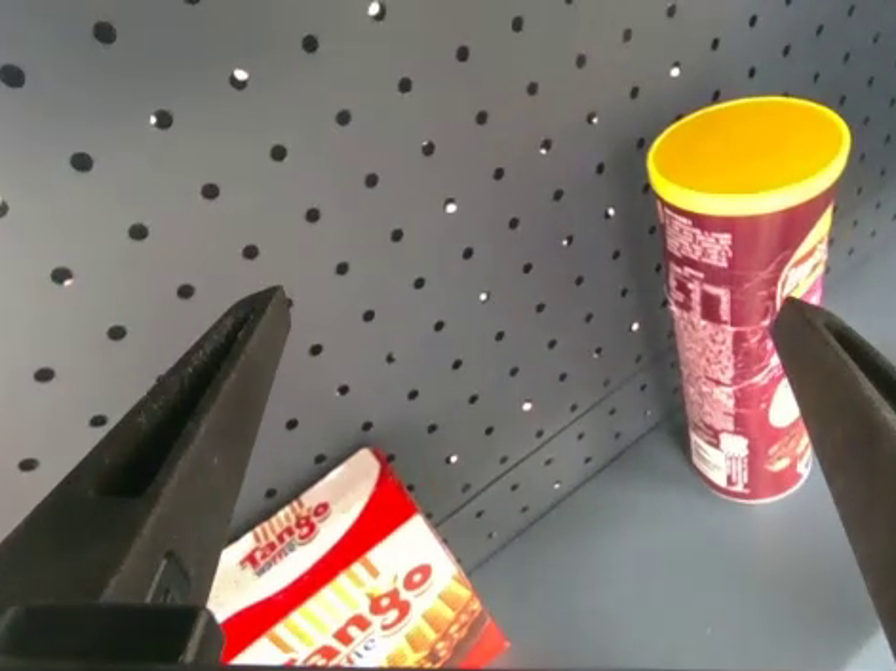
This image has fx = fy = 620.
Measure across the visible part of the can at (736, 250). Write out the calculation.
Real size ≈ 20.6 cm
Opposite edges: (708, 483), (756, 98)
Apparent size = √((756 - 708)² + (483 - 98)²) = 388 px
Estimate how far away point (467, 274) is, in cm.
27.5
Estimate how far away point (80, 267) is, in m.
0.190
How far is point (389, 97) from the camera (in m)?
0.218
